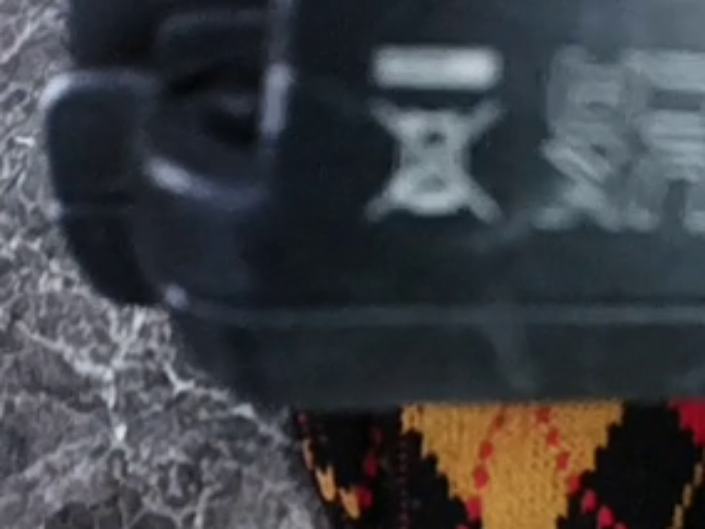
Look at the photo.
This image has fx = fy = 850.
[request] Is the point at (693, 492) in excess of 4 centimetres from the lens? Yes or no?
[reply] Yes
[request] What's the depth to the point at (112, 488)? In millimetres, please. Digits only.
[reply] 97
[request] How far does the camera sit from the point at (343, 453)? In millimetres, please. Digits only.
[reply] 97
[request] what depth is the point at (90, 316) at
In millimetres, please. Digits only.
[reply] 100
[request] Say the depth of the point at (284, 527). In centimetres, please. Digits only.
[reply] 10.2
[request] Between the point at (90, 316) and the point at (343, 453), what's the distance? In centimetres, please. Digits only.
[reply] 3.4
